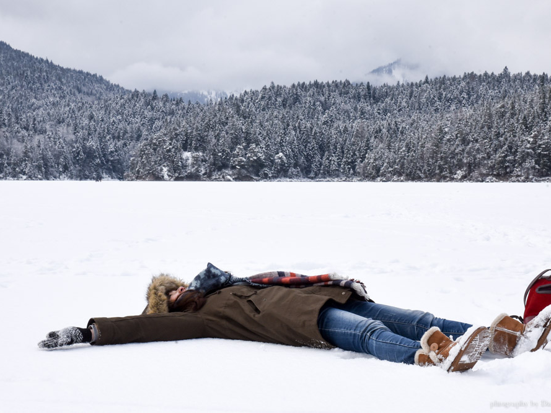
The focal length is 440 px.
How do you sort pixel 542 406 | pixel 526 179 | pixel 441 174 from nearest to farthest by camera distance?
1. pixel 542 406
2. pixel 526 179
3. pixel 441 174

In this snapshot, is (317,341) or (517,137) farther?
(517,137)

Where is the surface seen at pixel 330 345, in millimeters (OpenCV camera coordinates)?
(311, 794, 2512)

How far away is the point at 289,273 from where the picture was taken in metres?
2.85

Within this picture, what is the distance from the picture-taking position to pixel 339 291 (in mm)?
2593

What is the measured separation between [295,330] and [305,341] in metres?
0.10

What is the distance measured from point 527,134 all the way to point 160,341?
231 ft

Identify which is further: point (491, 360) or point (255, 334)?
point (255, 334)

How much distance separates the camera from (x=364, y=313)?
2.65 meters

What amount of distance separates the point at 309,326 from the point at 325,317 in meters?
0.11

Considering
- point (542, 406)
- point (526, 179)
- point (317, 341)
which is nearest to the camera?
point (542, 406)

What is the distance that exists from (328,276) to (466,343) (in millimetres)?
895

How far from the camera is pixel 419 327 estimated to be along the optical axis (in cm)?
254

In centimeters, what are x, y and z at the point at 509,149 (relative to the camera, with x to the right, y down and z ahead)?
(3353, -817, 6281)

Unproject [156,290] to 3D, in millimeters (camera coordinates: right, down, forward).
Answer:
(-767, 544, 2867)

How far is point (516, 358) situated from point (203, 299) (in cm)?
179

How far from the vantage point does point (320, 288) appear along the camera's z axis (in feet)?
8.66

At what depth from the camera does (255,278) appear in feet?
9.53

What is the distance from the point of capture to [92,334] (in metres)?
2.63

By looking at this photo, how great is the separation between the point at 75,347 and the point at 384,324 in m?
1.86

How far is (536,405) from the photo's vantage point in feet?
5.31

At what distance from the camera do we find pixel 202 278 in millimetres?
2859
